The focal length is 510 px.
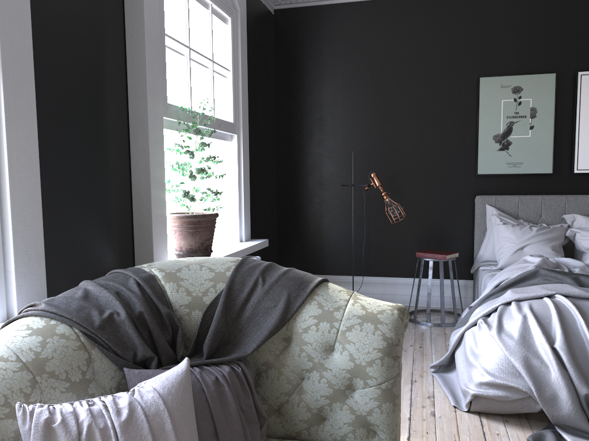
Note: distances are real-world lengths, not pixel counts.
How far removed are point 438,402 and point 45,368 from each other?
260 cm

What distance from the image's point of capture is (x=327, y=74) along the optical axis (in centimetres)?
600

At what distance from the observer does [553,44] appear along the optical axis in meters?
5.40

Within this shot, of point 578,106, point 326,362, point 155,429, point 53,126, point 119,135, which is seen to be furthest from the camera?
point 578,106

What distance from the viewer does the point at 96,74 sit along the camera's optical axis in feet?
9.24

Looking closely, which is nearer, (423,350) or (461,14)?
(423,350)

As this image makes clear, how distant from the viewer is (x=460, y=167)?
5744 mm

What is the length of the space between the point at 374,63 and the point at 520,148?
188 centimetres

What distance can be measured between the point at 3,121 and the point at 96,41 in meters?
1.00

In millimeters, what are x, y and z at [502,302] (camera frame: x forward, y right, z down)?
(3515, 1433, 499)

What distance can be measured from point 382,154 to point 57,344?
4824 millimetres

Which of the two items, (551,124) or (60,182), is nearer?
(60,182)

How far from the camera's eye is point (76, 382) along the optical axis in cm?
161

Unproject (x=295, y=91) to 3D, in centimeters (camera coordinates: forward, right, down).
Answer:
(612, 2, -167)

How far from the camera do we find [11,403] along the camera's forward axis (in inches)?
55.7

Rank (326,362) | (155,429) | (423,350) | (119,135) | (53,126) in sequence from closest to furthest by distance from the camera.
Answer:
1. (155,429)
2. (326,362)
3. (53,126)
4. (119,135)
5. (423,350)

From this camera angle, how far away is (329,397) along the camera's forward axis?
2.03m

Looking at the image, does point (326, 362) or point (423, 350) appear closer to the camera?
point (326, 362)

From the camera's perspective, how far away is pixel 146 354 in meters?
1.80

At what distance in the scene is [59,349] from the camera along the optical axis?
1.63m

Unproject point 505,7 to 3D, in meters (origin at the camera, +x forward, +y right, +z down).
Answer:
(5.48, 2.27, -2.40)

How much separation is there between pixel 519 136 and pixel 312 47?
2.55 m

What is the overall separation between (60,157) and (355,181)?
399cm
